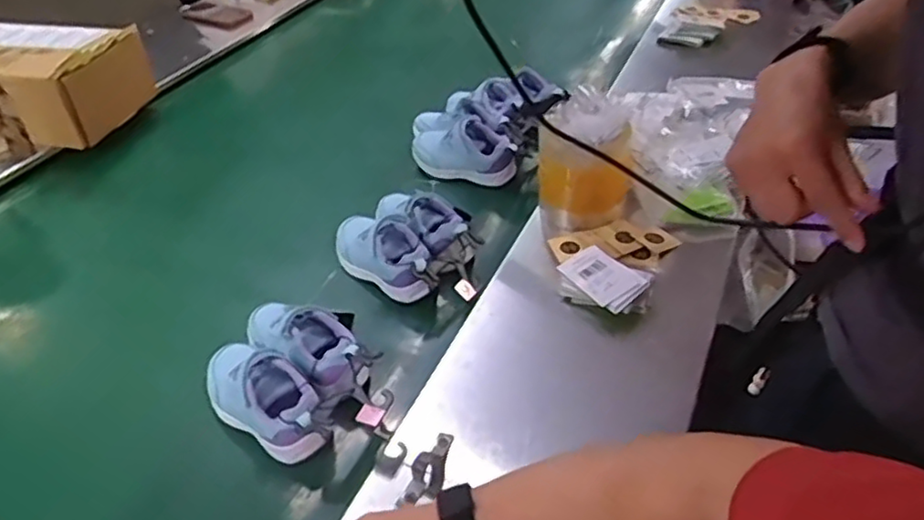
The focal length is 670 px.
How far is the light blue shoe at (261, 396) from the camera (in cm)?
63.3
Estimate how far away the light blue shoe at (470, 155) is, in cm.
96.1
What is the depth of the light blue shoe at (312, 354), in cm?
68.4
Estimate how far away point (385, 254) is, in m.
0.76
